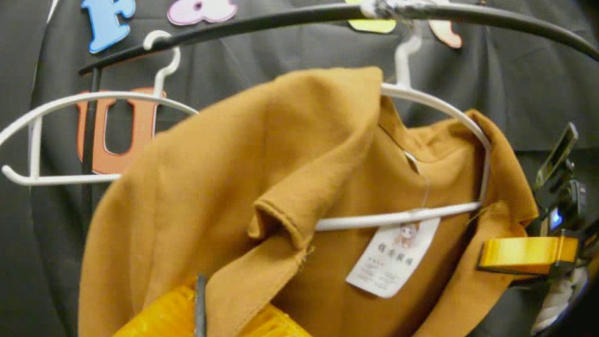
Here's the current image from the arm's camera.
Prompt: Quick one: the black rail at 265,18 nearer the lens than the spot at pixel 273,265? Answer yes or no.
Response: No

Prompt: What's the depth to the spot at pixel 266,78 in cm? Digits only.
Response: 71.1

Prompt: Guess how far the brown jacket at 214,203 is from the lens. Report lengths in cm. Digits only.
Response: 11.9

